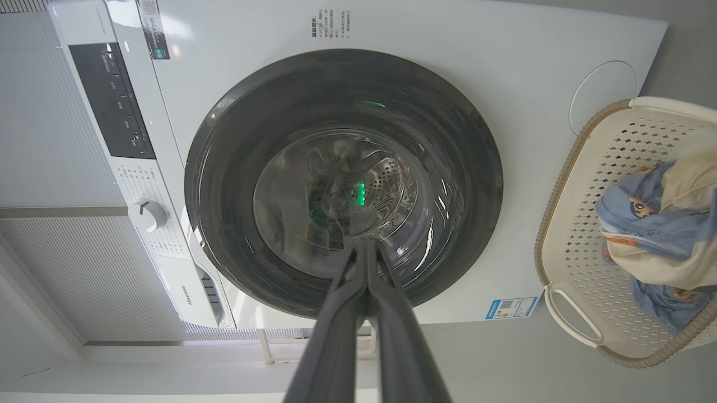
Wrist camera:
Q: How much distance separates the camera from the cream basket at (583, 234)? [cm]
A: 44.3cm
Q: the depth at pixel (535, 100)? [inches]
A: 15.0in
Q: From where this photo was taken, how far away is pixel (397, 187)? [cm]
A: 48.8cm
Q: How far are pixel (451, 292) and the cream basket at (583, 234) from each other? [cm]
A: 25.2cm
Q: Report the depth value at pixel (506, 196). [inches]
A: 18.1in
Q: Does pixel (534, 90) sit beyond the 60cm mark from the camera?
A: no
